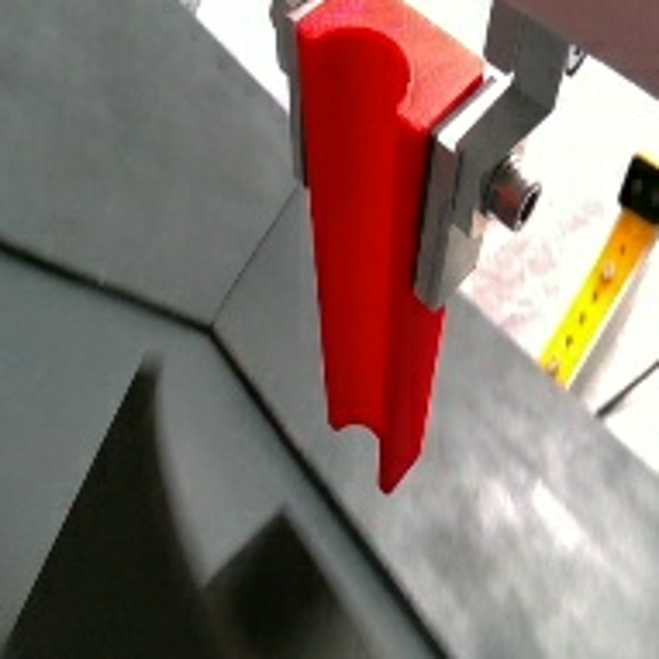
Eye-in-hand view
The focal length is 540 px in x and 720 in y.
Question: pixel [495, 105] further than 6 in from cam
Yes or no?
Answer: No

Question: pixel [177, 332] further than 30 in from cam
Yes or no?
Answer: No

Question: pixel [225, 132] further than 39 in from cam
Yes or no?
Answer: No

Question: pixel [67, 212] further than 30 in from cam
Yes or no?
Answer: No

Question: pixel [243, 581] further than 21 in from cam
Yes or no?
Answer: No

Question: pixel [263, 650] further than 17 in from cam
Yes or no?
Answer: No

